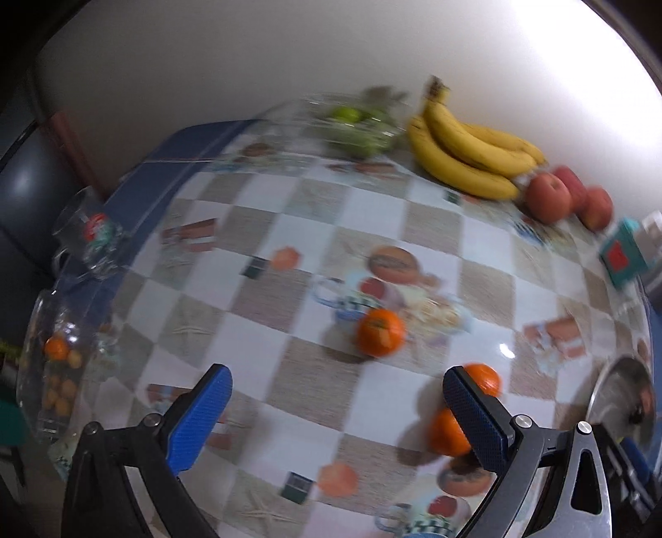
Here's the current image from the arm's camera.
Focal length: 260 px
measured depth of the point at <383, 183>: 289 millimeters
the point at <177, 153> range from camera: 391 millimeters
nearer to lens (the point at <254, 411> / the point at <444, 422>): the point at <444, 422>
